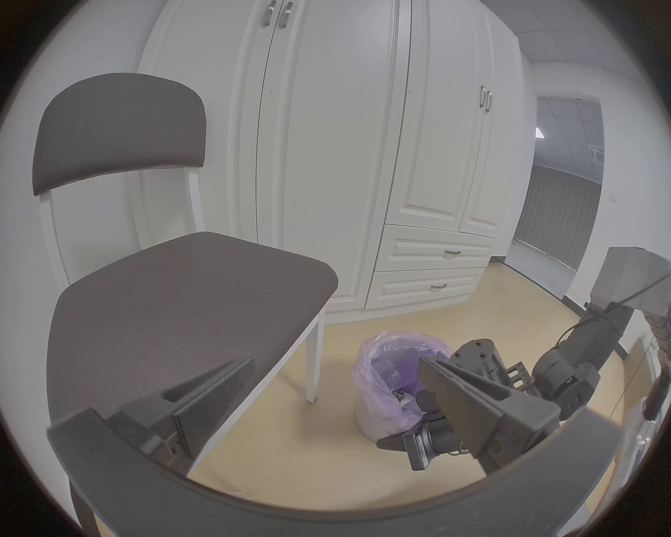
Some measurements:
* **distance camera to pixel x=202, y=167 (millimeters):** 364
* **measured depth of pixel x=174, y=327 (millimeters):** 127
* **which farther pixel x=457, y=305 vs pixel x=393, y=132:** pixel x=457, y=305
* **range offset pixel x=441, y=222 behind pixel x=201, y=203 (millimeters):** 245
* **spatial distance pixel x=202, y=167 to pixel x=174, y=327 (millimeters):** 437
